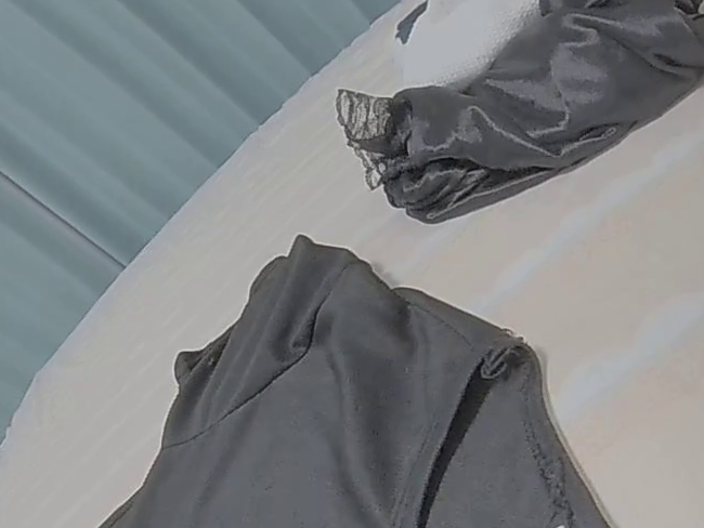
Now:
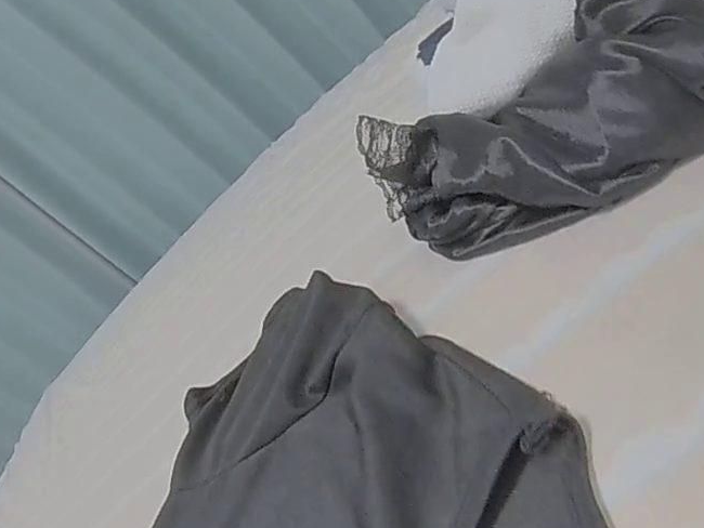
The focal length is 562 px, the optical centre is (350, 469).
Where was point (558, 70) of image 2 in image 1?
[524, 44]
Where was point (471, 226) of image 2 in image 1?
[443, 190]
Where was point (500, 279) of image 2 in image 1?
[469, 236]
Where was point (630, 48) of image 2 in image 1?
[589, 21]
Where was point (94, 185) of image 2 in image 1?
[84, 170]
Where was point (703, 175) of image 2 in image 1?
[655, 136]
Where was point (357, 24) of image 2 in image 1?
[344, 9]
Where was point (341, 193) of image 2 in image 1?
[327, 167]
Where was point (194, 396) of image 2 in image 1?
[184, 360]
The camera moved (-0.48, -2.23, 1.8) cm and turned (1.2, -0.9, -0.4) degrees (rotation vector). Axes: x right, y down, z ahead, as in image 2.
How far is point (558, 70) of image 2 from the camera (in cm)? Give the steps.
Same point in image 1: (524, 44)
Lens distortion: too large to triangulate
Depth by eye ≈ 22.0 cm
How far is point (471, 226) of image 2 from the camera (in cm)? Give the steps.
Same point in image 1: (443, 190)
Lens distortion: too large to triangulate
Depth by eye ≈ 26.8 cm
